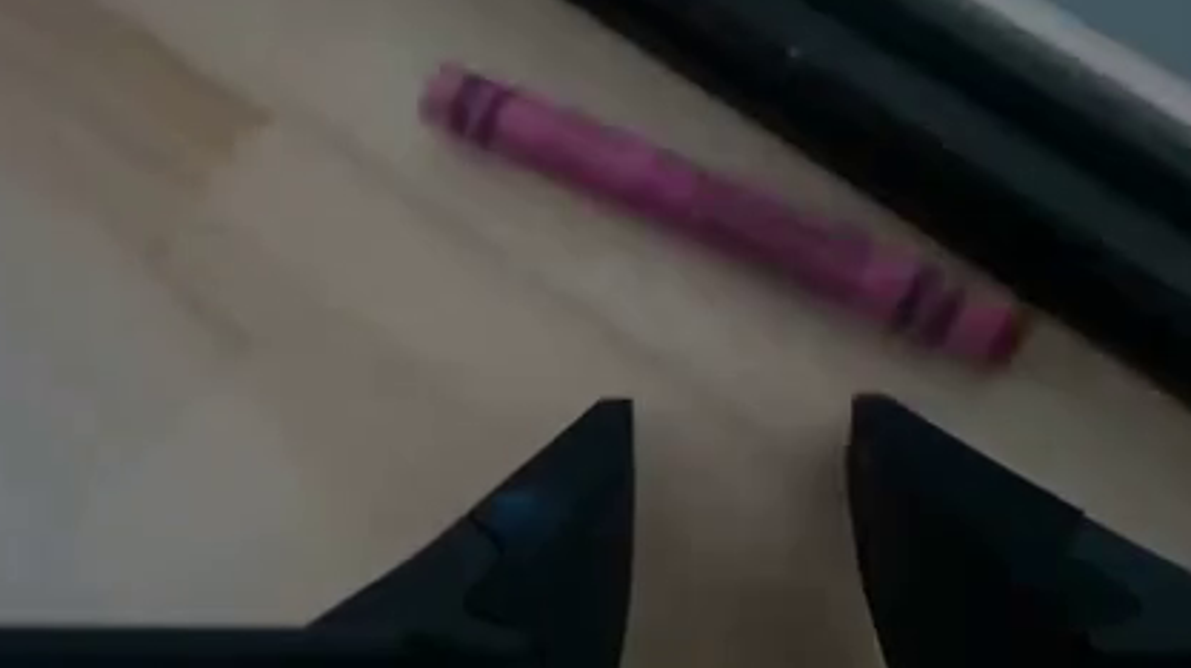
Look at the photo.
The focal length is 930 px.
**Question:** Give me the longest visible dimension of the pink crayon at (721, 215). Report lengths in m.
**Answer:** 0.088m

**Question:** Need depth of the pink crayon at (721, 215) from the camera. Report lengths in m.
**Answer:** 0.124m

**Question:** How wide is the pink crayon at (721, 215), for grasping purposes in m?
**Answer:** 0.010m

